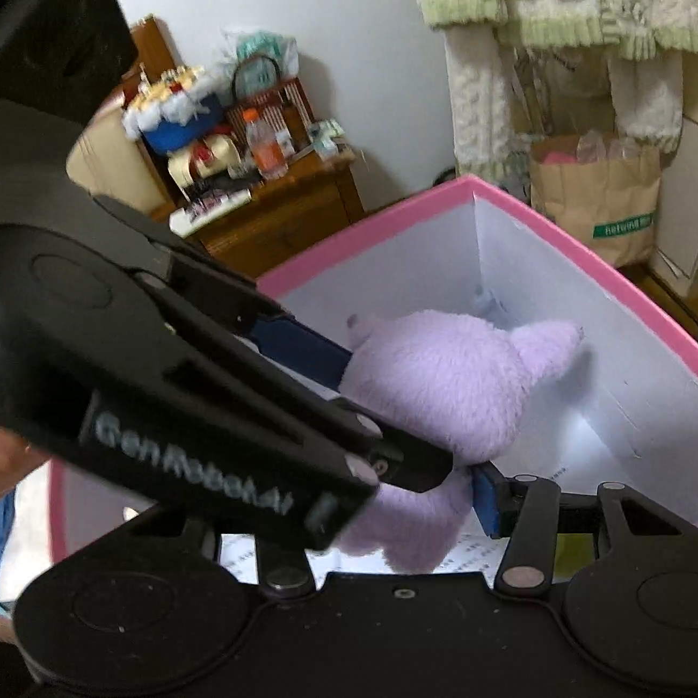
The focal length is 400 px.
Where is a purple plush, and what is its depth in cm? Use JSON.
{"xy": [452, 379], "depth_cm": 13.6}
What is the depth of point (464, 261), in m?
0.233
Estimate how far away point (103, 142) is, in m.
0.660
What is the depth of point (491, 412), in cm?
13.3
